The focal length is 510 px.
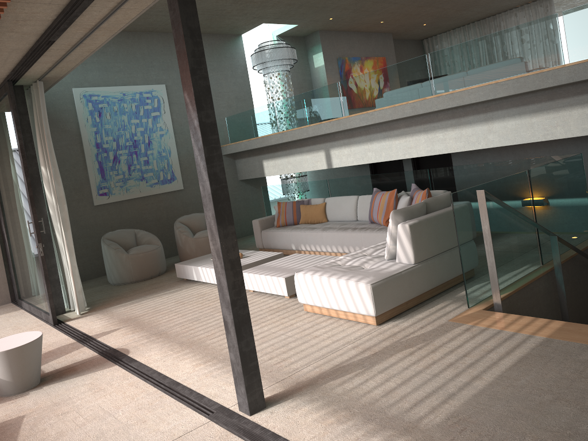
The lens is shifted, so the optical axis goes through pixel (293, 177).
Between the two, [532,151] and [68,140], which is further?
[68,140]

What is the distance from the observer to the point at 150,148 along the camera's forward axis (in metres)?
9.51

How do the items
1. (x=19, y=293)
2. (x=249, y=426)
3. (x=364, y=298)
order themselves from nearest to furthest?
(x=249, y=426) < (x=364, y=298) < (x=19, y=293)

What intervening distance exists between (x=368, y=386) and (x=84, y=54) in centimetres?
443

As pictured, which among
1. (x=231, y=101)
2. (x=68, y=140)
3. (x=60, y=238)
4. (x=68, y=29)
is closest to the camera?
(x=68, y=29)

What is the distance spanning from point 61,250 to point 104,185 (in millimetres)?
2576

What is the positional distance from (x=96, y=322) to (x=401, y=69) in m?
5.05

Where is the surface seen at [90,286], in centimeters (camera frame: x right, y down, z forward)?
(-322, 172, 803)

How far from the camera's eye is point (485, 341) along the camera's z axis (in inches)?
139

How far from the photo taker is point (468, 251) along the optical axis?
170 inches

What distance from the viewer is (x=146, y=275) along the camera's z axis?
777cm

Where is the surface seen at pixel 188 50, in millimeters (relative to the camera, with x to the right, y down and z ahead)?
(-620, -743, 2967)

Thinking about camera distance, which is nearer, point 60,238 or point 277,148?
point 60,238

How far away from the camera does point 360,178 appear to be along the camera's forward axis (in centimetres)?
873

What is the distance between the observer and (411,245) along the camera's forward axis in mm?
4488

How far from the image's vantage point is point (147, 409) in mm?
3416

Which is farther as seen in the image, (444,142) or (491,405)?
(444,142)

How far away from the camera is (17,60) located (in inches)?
206

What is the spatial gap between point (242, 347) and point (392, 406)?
3.06ft

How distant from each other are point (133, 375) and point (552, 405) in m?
3.02

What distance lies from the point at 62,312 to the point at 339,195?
4863 mm

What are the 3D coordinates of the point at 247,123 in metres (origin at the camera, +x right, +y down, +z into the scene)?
(-0.91, -1.07, 10.01)

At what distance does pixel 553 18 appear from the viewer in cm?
542
